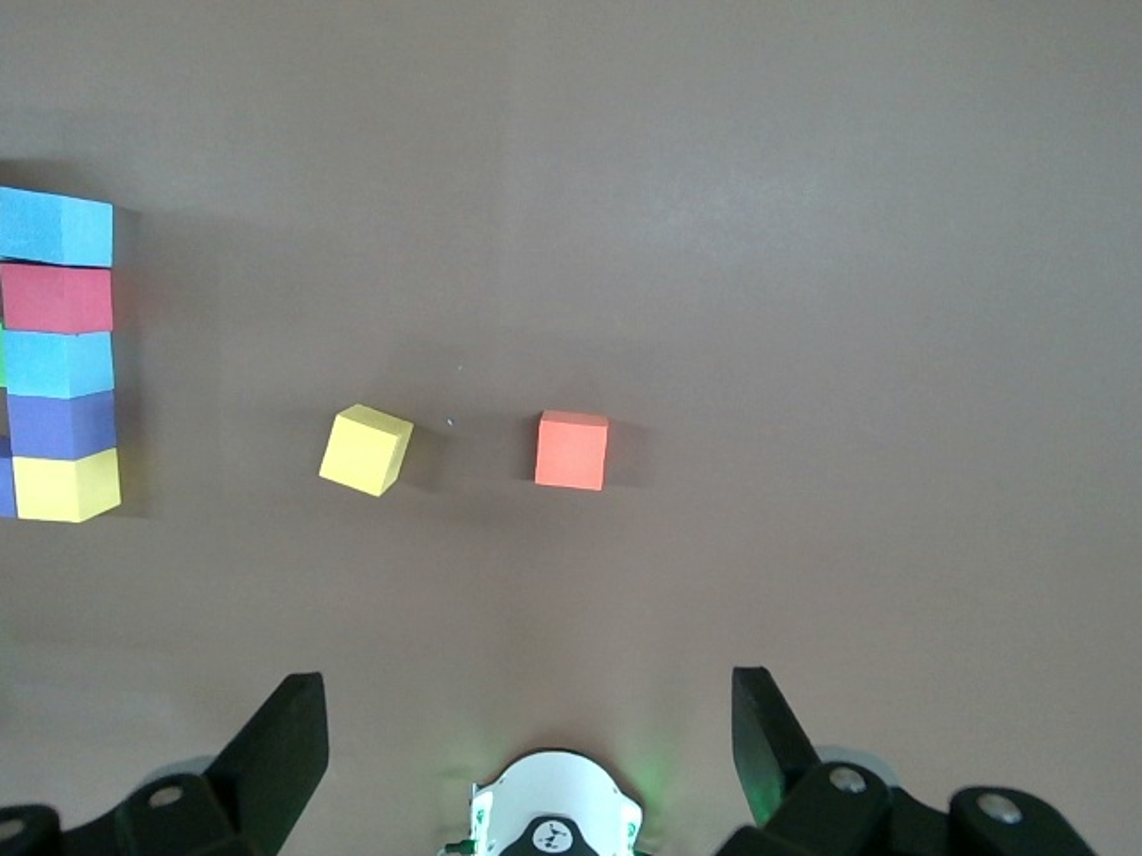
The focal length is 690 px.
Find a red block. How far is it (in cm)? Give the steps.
Position in the image: (49, 298)
Edge pixels: (54, 332), (58, 266)
Size in the image = sqrt((58 - 54)^2 + (332 - 266)^2) = 66 px
True size: about 5.9 cm
Distance = focal length * true size / size in the image = 690 * 5.9 / 66 = 61.7 cm
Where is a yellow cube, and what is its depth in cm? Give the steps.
Position in the image: (366, 446)
Edge pixels: (353, 488), (378, 412)
Size in the image = sqrt((378 - 353)^2 + (488 - 412)^2) = 80 px
True size: about 7.6 cm
Distance = focal length * true size / size in the image = 690 * 7.6 / 80 = 65.5 cm
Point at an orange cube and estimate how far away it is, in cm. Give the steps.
Position in the image: (573, 437)
Edge pixels: (568, 486), (575, 415)
Size in the image = sqrt((575 - 568)^2 + (486 - 415)^2) = 71 px
True size: about 6.6 cm
Distance = focal length * true size / size in the image = 690 * 6.6 / 71 = 64.1 cm
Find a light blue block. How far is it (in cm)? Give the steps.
Position in the image: (45, 227)
Edge pixels: (52, 262), (59, 196)
Size in the image = sqrt((59 - 52)^2 + (262 - 196)^2) = 66 px
True size: about 5.7 cm
Distance = focal length * true size / size in the image = 690 * 5.7 / 66 = 59.6 cm
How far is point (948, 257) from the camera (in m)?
0.636
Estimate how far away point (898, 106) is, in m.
0.611
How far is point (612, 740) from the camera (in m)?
0.753
